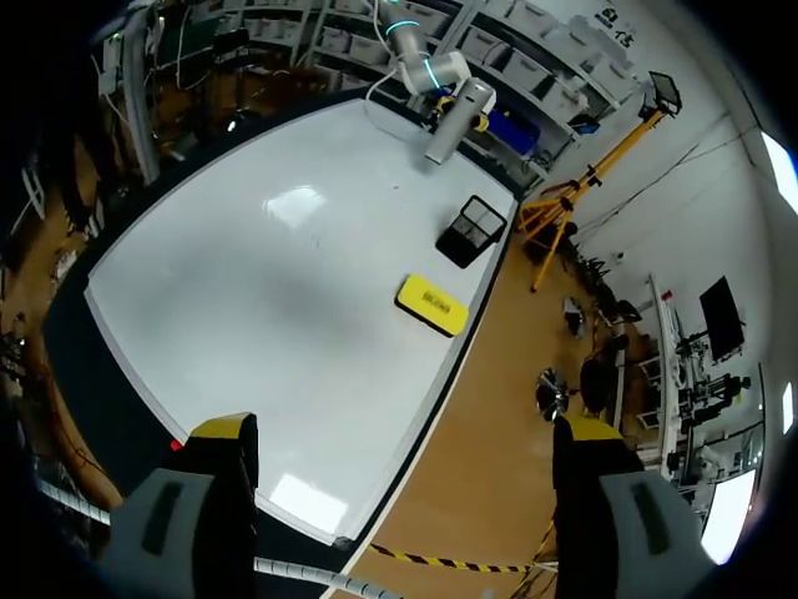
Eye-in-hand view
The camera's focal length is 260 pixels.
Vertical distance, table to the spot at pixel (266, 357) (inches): 0
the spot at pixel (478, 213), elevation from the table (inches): 3
